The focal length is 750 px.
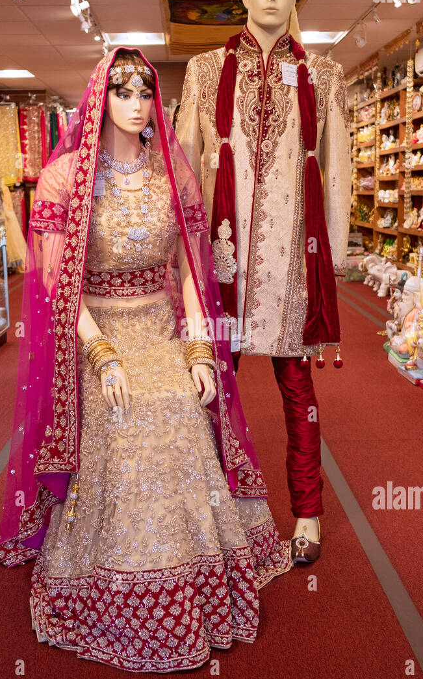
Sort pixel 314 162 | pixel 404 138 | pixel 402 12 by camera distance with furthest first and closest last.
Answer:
pixel 404 138 → pixel 402 12 → pixel 314 162

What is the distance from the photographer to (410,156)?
880 centimetres

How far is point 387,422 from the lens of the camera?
3816 mm

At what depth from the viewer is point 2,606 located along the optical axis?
2.14 meters

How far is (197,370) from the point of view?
1.99 metres

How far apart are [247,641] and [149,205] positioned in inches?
47.0

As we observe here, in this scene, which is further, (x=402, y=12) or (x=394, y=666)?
(x=402, y=12)

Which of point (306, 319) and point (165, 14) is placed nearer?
point (306, 319)

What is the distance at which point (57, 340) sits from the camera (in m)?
1.99

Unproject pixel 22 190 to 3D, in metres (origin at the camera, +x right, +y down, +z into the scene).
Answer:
(-3.02, -2.39, 12.07)

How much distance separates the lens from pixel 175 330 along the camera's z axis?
220 cm

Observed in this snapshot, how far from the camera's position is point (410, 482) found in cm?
299

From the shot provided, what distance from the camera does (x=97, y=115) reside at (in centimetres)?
196

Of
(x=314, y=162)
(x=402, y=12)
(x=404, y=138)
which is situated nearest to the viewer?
(x=314, y=162)

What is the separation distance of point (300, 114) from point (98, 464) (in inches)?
46.7

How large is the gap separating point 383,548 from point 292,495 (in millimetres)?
368

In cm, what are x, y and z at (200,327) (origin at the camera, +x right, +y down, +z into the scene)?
(-3, -3, 209)

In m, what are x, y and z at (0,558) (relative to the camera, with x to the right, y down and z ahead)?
(-0.67, 0.70, 2.37)

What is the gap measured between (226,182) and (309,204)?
0.85ft

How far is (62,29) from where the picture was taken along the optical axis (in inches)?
307

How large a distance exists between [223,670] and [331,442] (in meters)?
1.81

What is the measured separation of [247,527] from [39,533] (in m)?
0.64
